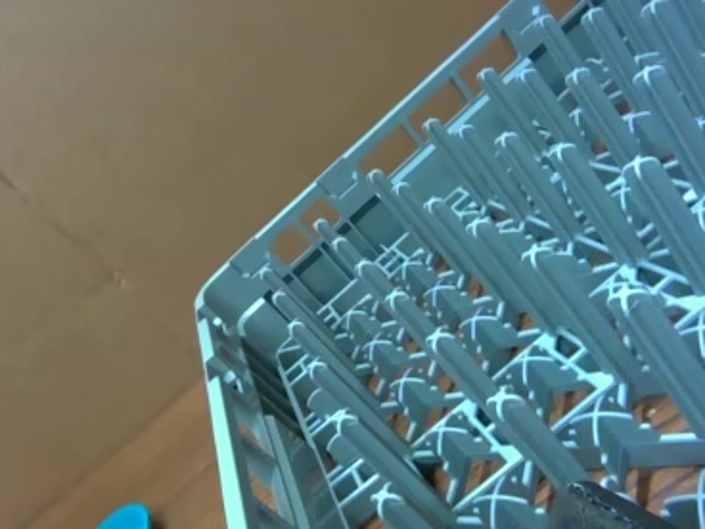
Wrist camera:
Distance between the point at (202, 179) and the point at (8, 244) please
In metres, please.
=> approx. 0.195 metres
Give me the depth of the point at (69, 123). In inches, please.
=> approx. 20.9 inches
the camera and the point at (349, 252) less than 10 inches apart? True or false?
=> false
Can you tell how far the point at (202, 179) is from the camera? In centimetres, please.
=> approx. 57.6 centimetres
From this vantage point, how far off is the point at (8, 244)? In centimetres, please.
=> approx. 55.0 centimetres
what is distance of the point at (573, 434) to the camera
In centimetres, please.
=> approx. 28.1 centimetres
